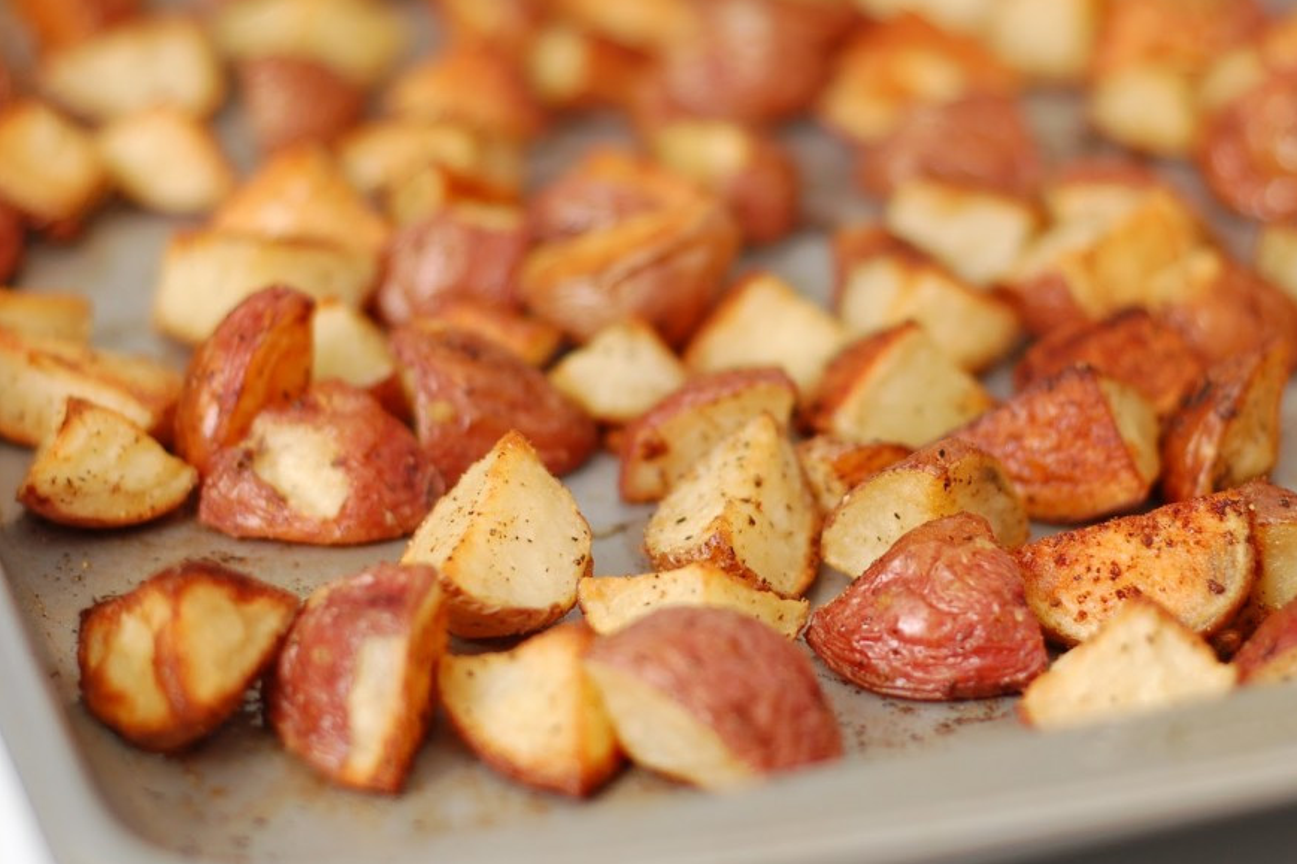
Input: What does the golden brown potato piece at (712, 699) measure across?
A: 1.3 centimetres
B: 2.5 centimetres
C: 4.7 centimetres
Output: B
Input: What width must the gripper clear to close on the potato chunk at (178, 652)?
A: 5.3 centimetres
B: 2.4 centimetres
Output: B
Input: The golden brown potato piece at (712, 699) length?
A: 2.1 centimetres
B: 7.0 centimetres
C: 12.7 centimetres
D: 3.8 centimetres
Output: D
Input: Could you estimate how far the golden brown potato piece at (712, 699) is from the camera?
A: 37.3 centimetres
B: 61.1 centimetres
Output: A
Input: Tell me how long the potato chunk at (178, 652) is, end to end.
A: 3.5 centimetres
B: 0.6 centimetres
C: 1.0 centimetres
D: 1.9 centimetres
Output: A
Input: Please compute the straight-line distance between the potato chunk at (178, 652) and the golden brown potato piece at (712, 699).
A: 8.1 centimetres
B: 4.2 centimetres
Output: A
